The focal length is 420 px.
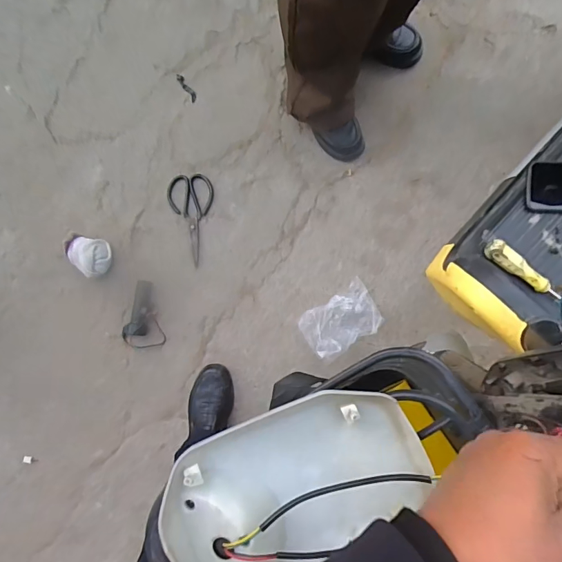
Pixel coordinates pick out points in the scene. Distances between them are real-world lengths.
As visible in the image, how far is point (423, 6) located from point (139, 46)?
705mm

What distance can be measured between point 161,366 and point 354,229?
0.569m

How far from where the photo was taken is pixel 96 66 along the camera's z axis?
1097 mm

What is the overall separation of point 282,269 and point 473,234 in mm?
450

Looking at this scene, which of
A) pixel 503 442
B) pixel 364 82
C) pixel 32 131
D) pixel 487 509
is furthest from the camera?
pixel 32 131

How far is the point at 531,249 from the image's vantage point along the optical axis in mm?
664

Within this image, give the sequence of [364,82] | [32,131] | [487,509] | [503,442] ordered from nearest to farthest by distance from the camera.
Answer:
1. [487,509]
2. [503,442]
3. [364,82]
4. [32,131]

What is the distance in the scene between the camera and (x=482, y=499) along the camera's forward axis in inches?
9.35

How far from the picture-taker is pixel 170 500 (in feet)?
1.213

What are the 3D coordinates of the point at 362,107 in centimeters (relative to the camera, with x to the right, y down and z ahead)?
(19.2, -41.1, 100.6)

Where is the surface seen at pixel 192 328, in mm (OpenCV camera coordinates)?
(-215, 116, 1028)

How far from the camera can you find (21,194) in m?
1.141

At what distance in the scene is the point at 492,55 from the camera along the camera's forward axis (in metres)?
0.977

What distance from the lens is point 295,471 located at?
405 millimetres

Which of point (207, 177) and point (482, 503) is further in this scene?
point (207, 177)

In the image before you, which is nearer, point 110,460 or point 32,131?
point 110,460

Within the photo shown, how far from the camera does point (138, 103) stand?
1061 millimetres

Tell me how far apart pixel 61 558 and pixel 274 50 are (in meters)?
1.358

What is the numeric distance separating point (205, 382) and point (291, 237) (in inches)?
15.55

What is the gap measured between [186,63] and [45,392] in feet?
2.920

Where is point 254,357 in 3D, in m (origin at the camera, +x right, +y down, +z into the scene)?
(-0.064, 0.183, 1.016)

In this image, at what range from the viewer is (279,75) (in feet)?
3.389

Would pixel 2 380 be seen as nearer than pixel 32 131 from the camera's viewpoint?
Yes
